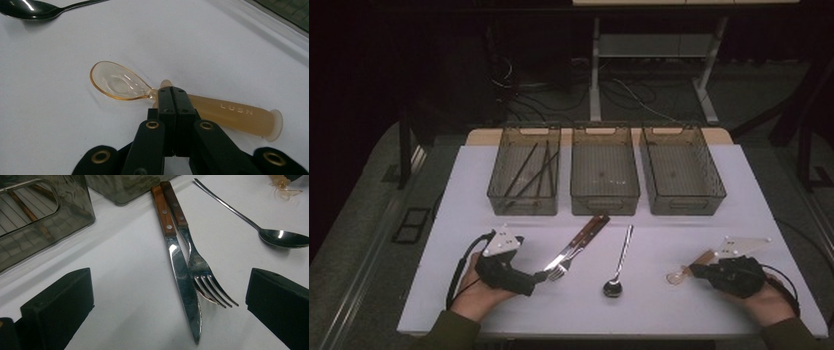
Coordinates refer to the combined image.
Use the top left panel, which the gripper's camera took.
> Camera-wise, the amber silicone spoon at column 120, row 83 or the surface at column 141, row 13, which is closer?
It looks like the amber silicone spoon at column 120, row 83 is nearer.
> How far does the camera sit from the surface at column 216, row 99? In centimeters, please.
Estimated at 11.4 cm.
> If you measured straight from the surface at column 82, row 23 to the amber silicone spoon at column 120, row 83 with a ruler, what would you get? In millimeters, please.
It's about 84 mm.
